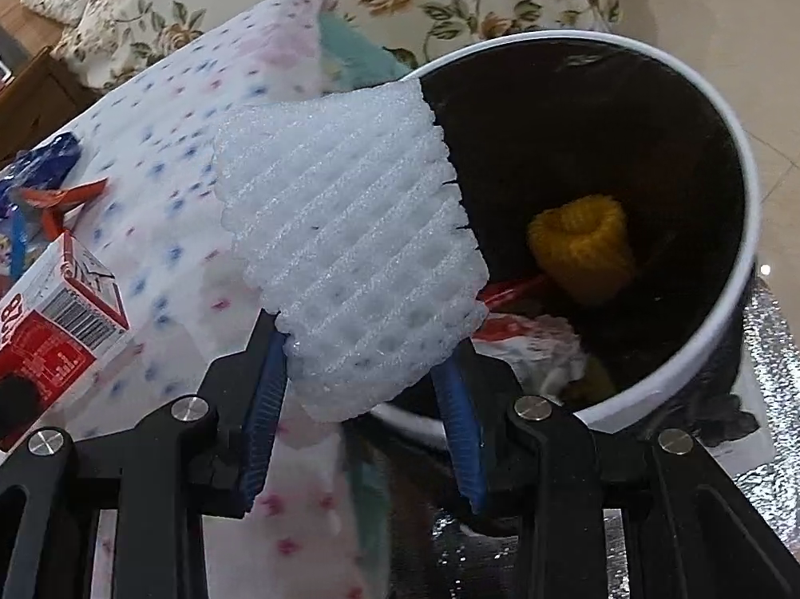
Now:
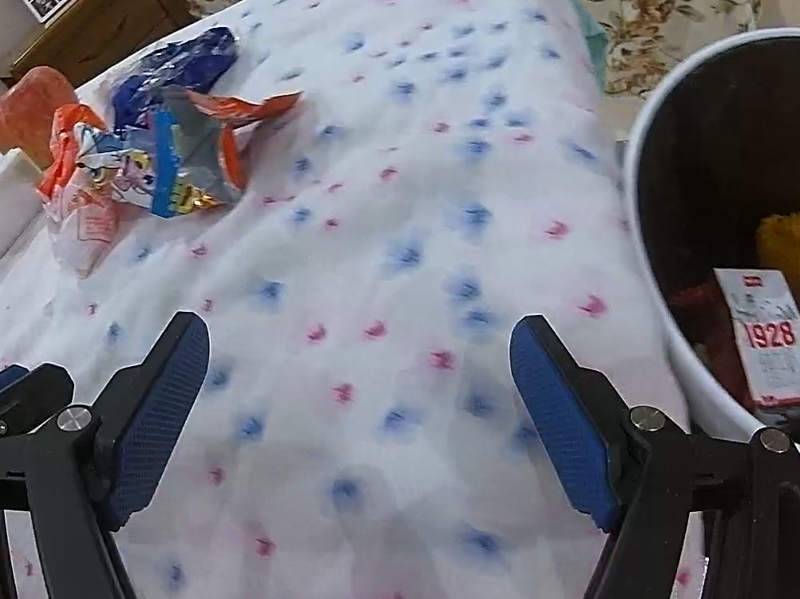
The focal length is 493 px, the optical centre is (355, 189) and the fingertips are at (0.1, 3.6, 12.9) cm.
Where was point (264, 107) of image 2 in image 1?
[69, 195]
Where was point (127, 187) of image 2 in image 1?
out of view
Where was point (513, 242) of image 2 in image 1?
[191, 268]
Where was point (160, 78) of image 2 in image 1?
[20, 180]
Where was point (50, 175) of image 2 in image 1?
out of view
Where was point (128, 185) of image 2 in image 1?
out of view
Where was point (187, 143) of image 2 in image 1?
[32, 227]
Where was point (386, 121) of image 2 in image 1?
[145, 194]
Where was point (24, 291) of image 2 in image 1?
out of view
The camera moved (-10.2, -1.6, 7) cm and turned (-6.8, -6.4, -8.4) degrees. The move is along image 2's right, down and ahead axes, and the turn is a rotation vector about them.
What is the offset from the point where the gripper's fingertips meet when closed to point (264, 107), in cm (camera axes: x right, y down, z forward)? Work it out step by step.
Same point in image 1: (69, 195)
Lens distortion: too large to triangulate
Depth: about 24.3 cm
Right of the camera = (x - centre x) * depth / focal length = (264 - 355) * 24.3 / 493 = -4.5 cm
Down from the camera = (y - centre y) * depth / focal length = (107 - 189) * 24.3 / 493 = -4.0 cm
Offset = (right, down, depth) - fingertips = (-4.5, -4.0, 24.3) - (0.1, 3.6, 12.9) = (-4.6, -7.6, 11.4) cm
Between the fingers? no
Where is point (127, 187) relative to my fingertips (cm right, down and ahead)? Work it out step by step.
Same point in image 1: out of view, so can't triangulate
Depth: about 22.1 cm
Right of the camera: about -11.1 cm
Down from the camera: about -0.1 cm
Offset = (right, down, depth) - fingertips = (-11.1, -0.1, 22.1) - (0.1, 3.6, 12.9) = (-11.2, -3.7, 9.2) cm
Between the fingers? no
